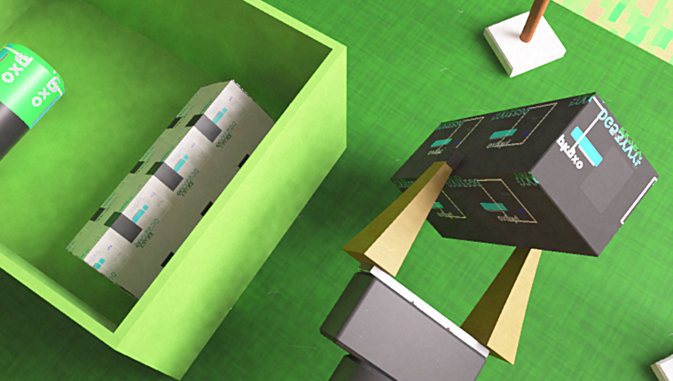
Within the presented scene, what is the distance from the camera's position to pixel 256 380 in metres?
0.562

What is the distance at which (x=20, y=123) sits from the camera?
612 mm

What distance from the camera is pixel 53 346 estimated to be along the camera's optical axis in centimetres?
57.5

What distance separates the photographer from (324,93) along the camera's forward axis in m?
0.499

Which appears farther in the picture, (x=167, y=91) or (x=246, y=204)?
(x=167, y=91)

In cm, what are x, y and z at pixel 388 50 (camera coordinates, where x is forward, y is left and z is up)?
(68.4, -5.4, 14.5)

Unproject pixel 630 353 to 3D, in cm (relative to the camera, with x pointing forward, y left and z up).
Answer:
(56.6, -25.2, -13.9)

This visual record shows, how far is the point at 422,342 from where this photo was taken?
446 millimetres

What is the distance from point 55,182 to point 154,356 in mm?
241

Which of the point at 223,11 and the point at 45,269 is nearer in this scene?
the point at 223,11

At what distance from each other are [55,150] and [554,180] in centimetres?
47.5

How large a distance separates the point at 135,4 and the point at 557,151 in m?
0.434

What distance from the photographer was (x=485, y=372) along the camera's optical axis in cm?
56.1

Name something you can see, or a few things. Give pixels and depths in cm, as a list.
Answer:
- box [172, 187]: 53.0 cm

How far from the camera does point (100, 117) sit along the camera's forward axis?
656 mm

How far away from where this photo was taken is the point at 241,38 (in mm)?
560

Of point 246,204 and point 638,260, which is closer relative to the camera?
point 246,204

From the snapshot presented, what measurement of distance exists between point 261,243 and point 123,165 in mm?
173
